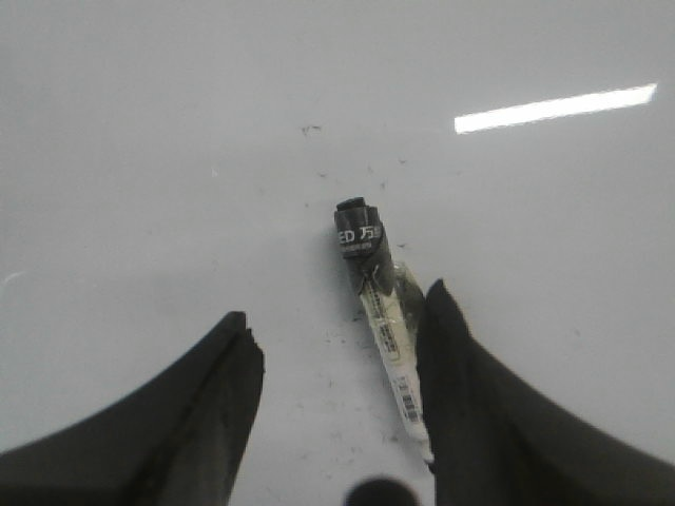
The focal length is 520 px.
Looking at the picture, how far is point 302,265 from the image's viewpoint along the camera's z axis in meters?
0.260

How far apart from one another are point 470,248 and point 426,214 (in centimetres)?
2.6

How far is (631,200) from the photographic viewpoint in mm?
231

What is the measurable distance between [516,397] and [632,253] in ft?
0.603

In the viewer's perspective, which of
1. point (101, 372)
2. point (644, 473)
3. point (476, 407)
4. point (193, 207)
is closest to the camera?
point (644, 473)

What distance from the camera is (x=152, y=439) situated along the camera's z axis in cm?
6.9

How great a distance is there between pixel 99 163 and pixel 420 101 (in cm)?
16.5

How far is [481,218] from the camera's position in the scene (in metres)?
0.242

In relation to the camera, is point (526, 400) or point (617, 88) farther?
point (617, 88)

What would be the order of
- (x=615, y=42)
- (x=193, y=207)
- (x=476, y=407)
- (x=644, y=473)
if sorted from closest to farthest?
1. (x=644, y=473)
2. (x=476, y=407)
3. (x=615, y=42)
4. (x=193, y=207)

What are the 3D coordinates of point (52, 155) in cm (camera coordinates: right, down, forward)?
(-14.8, -3.8, 27.0)

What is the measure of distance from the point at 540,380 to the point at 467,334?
170 mm

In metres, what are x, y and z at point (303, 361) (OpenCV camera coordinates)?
(-0.018, 0.068, 0.269)

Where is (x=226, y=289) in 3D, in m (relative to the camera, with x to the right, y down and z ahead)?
(-0.058, 0.031, 0.269)

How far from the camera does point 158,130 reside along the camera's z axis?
0.850 ft

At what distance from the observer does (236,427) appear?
10.4cm

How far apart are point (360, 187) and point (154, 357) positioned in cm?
14.6

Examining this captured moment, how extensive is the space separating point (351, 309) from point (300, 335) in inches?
1.22

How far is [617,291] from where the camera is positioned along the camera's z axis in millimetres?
238

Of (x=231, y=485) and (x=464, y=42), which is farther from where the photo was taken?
(x=464, y=42)

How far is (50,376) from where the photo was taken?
29.5cm

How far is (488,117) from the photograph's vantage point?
234 mm
